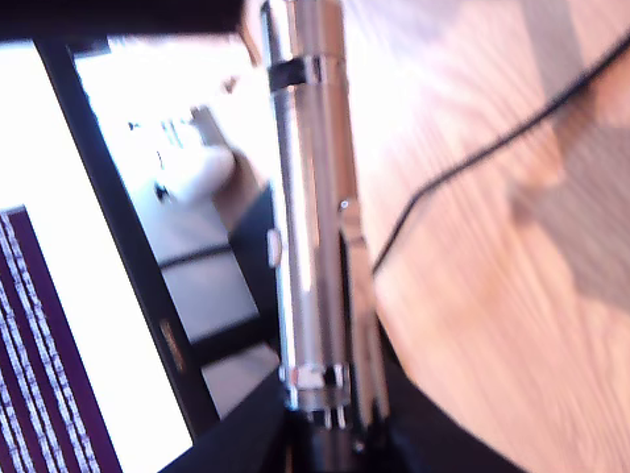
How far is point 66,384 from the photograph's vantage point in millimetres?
342

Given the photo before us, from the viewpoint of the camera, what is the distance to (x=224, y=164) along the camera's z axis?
1.619ft

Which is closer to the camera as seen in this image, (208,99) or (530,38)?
(530,38)

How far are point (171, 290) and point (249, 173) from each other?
13.7 cm

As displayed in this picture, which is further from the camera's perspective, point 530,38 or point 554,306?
point 554,306

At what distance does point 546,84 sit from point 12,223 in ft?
1.00

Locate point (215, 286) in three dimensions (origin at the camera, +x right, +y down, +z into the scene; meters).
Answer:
(-0.092, 0.047, 0.551)

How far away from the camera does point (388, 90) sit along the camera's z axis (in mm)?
302

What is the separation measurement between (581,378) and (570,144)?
10.0 centimetres

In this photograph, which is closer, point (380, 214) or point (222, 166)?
point (380, 214)

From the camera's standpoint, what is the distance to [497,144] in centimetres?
24.8

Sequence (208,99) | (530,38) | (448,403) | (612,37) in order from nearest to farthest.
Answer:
1. (612,37)
2. (530,38)
3. (448,403)
4. (208,99)

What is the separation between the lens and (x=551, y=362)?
262 millimetres

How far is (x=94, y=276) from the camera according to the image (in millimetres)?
365

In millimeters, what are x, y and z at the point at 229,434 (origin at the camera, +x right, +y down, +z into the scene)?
(-13, 31, 94)

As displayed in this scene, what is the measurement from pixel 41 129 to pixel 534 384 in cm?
32.8

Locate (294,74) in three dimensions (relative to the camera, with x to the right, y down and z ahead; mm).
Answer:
(-4, -29, 108)

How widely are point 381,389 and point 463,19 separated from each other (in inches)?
7.57

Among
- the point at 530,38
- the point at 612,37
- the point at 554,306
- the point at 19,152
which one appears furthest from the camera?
the point at 19,152

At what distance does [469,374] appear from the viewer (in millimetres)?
317

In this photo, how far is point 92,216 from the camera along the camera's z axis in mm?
377

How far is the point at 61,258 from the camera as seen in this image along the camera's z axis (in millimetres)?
363

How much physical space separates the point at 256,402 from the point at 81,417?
0.27m
